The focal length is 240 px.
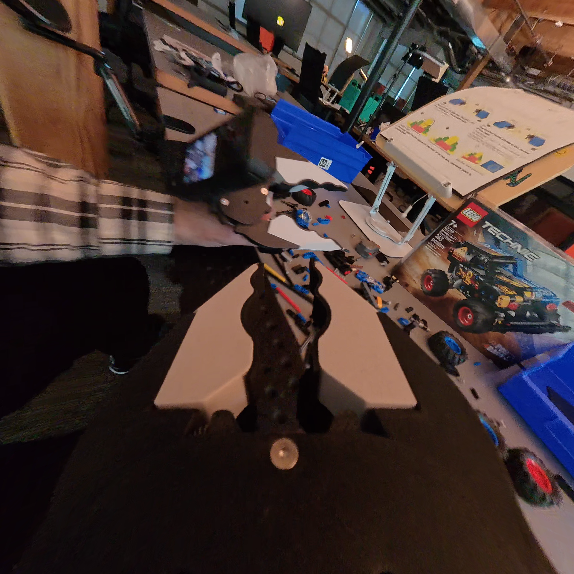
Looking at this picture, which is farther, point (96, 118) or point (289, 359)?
point (96, 118)

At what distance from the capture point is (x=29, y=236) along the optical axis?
214mm

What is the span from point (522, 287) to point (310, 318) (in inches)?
13.80

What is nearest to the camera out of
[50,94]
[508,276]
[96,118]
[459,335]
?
[508,276]

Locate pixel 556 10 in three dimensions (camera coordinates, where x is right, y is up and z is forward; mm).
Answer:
(4508, 4639, 4033)

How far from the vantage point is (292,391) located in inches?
8.89

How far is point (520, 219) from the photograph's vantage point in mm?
1187

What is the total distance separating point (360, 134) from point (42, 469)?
2883 millimetres

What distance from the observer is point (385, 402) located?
63 mm

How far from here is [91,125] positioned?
2.033 ft

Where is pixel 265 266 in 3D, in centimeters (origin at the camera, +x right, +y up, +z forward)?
(-3.1, 3.0, 35.2)

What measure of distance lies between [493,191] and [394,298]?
272 mm

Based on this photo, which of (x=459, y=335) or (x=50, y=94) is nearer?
(x=459, y=335)

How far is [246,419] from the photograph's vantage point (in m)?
0.195

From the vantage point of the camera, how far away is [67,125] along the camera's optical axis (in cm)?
60.1

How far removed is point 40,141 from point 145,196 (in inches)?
26.11

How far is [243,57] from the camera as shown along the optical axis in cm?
90.0

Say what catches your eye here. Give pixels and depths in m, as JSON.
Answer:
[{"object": "striped sleeve", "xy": [77, 205], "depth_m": 0.224}]
